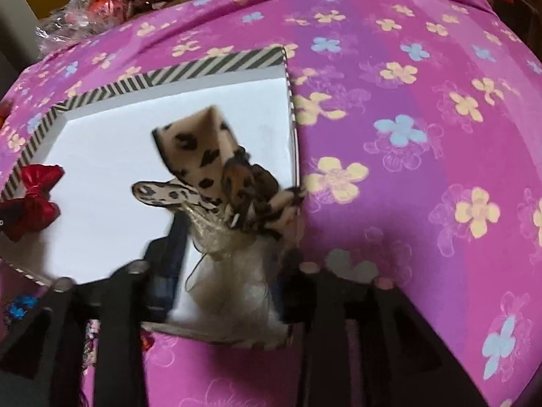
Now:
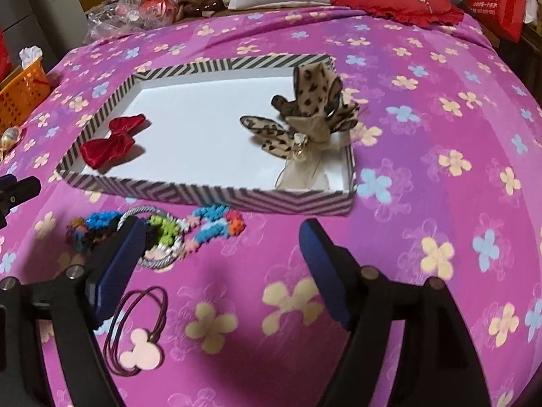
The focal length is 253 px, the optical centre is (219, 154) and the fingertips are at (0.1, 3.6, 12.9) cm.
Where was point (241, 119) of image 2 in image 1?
[136, 186]
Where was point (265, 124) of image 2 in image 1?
[170, 191]
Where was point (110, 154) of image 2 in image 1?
[26, 221]
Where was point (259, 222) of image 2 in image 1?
[168, 340]
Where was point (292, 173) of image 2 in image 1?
[210, 274]
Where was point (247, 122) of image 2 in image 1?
[145, 189]
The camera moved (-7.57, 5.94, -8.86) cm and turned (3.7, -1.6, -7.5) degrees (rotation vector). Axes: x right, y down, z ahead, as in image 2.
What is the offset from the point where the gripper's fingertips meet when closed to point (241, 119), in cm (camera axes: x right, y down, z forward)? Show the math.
Same point in image 1: (136, 186)
Lens distortion: small
Corrected for the turn = (136, 186) rotated by (-3.7, 1.6, 7.5) degrees = (139, 192)
Parallax in x = 139 − 241 = -102 px
Pixels from centre = 139 − 219 = -80 px
Depth = (focal length × move right − pixels from centre × move ahead) / parallax = (253 × (-7.57) − (-80) × (-8.86)) / (-102) = (-1915.21 − 708.8) / (-102) = -2624.01 / (-102) = 25.7 cm
Right of the camera = (x − centre x) × depth / focal length = (241 − 219) × 25.7 / 253 = 2.2 cm
Down from the camera = (y − centre y) × depth / focal length = (119 − 154) × 25.7 / 253 = -3.6 cm
From the fingertips = (right, down, depth) − fingertips = (2.2, -3.6, 25.7) − (0.1, 3.6, 12.9) = (2.1, -7.2, 12.8) cm
Between the fingers? no
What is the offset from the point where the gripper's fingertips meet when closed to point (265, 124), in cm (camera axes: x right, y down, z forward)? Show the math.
Same point in image 1: (170, 191)
Lens distortion: small
Corrected for the turn = (170, 191) rotated by (-3.7, 1.6, 7.5) degrees = (171, 201)
Parallax in x = 171 − 265 = -94 px
Pixels from centre = 171 − 219 = -48 px
Depth = (focal length × move right − pixels from centre × move ahead) / parallax = (253 × (-7.57) − (-48) × (-8.86)) / (-94) = (-1915.21 − 425.28) / (-94) = -2340.49 / (-94) = 24.9 cm
Right of the camera = (x − centre x) × depth / focal length = (265 − 219) × 24.9 / 253 = 4.5 cm
Down from the camera = (y − centre y) × depth / focal length = (124 − 154) × 24.9 / 253 = -3.0 cm
From the fingertips = (right, down, depth) − fingertips = (4.5, -3.0, 24.9) − (0.1, 3.6, 12.9) = (4.4, -6.6, 12.0) cm
Between the fingers? no
